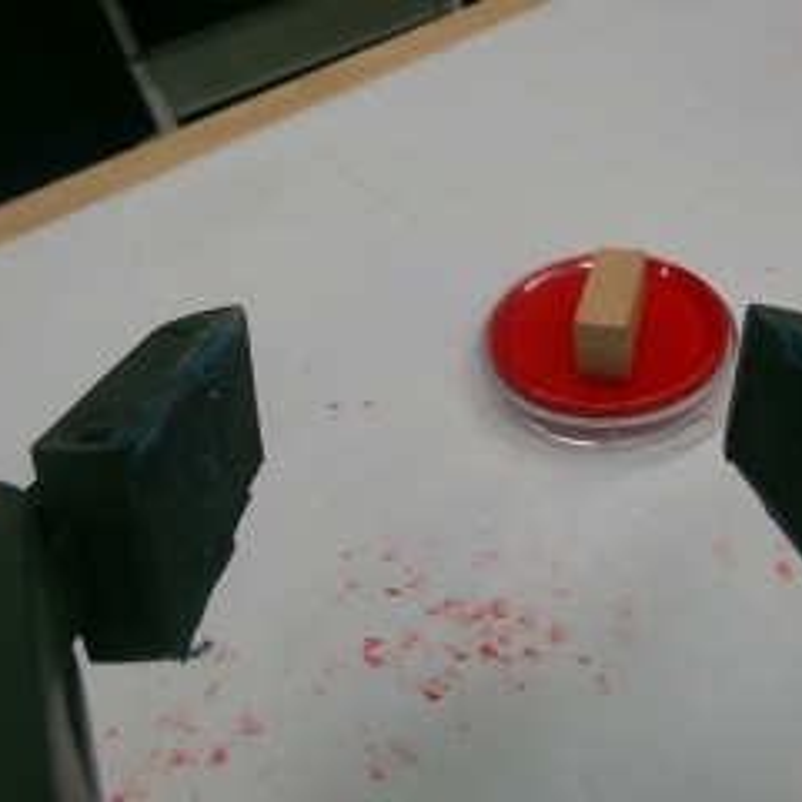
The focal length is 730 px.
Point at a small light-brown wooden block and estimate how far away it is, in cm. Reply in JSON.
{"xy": [613, 295], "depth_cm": 20.7}
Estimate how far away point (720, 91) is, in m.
0.356
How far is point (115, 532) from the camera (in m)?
0.073
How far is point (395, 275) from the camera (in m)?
0.294
